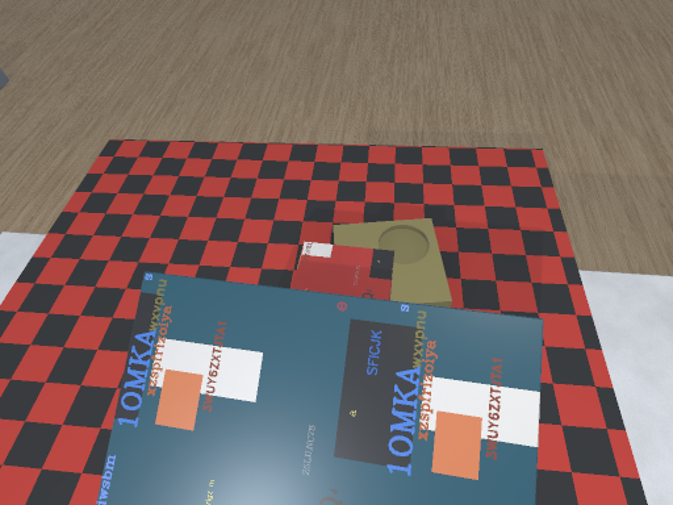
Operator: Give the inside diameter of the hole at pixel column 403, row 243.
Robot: Approximately 0.039 m
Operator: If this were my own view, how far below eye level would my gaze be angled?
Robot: Approximately 52 deg
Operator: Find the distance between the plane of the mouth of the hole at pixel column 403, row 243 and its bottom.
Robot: Approximately 0.005 m
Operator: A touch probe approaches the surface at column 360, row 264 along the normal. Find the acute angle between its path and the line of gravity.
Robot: Approximately 0 deg
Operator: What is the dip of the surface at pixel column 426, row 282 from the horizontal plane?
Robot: Approximately 0 deg
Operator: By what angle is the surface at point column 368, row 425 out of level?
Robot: Approximately 27 deg
